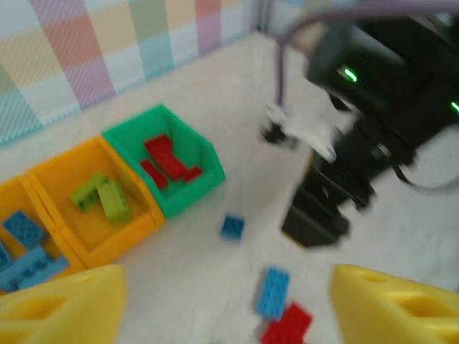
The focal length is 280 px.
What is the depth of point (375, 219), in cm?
46.7
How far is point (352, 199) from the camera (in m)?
0.249
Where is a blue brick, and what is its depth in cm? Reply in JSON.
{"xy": [271, 304], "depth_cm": 36.2}
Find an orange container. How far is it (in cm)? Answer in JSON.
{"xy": [61, 180], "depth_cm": 44.6}
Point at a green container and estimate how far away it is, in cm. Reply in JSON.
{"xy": [126, 137], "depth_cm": 49.0}
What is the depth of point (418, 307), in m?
0.071
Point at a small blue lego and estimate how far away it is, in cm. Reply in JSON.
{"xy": [233, 225], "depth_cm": 42.9}
